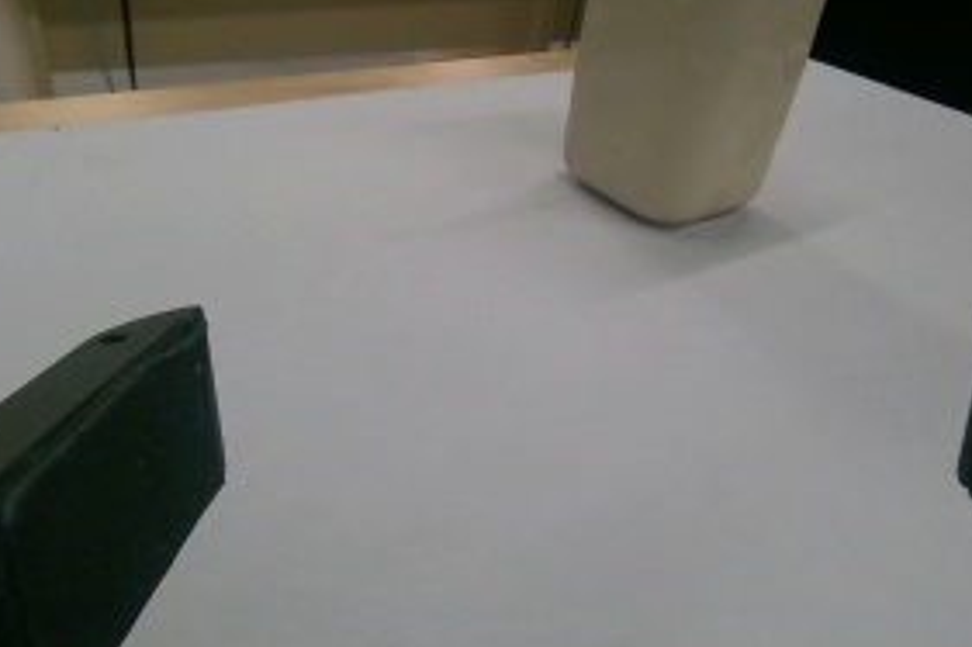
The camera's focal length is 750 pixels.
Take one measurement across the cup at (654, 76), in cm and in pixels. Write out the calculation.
Real span ≈ 9.6 cm
Edges: (579, 58), (787, 110)
Span in the image = sqrt((787 - 579)^2 + (110 - 58)^2) = 214 px
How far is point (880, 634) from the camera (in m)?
0.183
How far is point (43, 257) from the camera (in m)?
0.263
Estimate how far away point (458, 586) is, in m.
0.178
